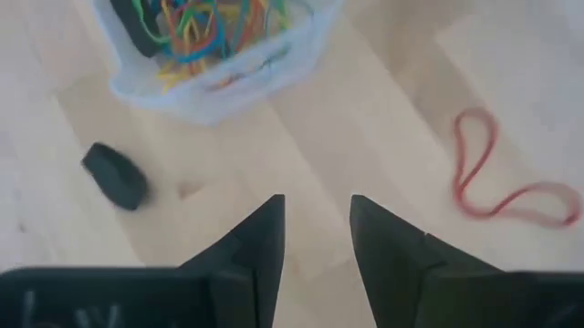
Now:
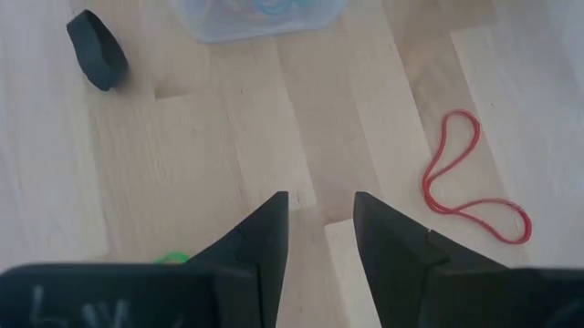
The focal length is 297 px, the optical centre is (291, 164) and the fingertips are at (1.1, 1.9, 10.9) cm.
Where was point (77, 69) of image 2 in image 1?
[102, 198]
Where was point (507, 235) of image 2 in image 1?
[557, 218]
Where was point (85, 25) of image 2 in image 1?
[98, 157]
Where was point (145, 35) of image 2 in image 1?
[151, 142]
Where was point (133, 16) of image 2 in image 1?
[134, 127]
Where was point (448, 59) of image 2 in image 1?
[441, 63]
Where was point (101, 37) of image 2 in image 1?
[115, 164]
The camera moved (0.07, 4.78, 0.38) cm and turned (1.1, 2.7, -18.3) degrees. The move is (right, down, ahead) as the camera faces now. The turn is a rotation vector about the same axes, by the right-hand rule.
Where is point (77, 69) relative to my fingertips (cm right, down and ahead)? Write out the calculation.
Match in image 1: (102, 198)
Lens distortion: small
Without the rotation = (102, 198) rotated by (-1.1, -2.7, 18.3) degrees = (80, 139)
Shift in y = 139 - 69 = 70 px
Pixels from centre = 139 - 164 = -25 px
Depth = (focal length * move down - pixels from centre * move ahead) / shift = (297 * 4.78 - (-25) * 0.38) / 70 = (1419.66 - (-9.5)) / 70 = 1429.16 / 70 = 20.4 cm
Right of the camera = (x - centre x) * depth / focal length = (77 - 291) * 20.4 / 297 = -14.7 cm
Down from the camera = (y - centre y) * depth / focal length = (69 - 164) * 20.4 / 297 = -6.5 cm
From the fingertips = (right, down, depth) - fingertips = (-14.7, -6.5, 20.4) - (1.1, 1.9, 10.9) = (-15.8, -8.4, 9.5) cm
Would the fingertips close on that exact spot? no
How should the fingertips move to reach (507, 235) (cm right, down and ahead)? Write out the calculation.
Match in image 1: (557, 218)
Lens distortion: small
Without the rotation = (557, 218) rotated by (-1.1, -2.7, 18.3) degrees = (505, 298)
Shift in y = 298 - 235 = 63 px
Pixels from centre = 298 - 164 = 134 px
Depth = (focal length * move down - pixels from centre * move ahead) / shift = (297 * 4.78 - 134 * 0.38) / 63 = (1419.66 - 50.92) / 63 = 1368.74 / 63 = 21.7 cm
Right of the camera ~ 16.0 cm
Down from the camera ~ 5.3 cm
From the fingertips = (right, down, depth) - fingertips = (16.0, 5.3, 21.7) - (1.1, 1.9, 10.9) = (14.9, 3.4, 10.8) cm
Would the fingertips close on that exact spot? no
